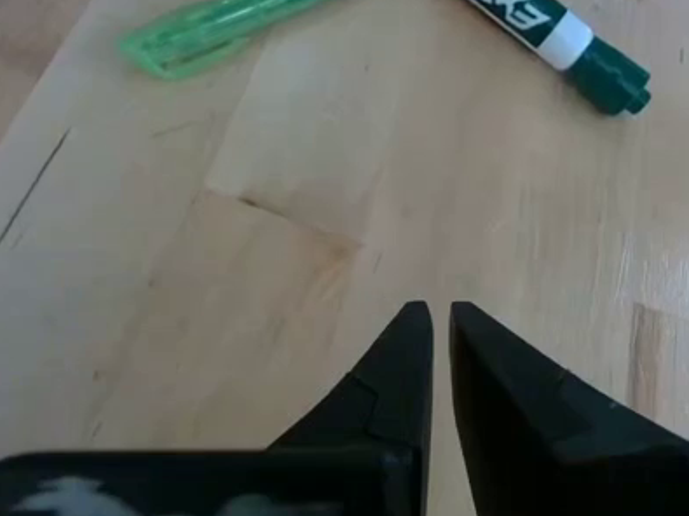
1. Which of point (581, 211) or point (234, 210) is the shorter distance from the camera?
point (234, 210)
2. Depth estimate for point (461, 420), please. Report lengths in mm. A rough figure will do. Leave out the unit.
96
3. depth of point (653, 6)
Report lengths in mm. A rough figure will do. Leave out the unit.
212
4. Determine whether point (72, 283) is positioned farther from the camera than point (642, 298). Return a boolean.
false
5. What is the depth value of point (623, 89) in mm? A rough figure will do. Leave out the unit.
176
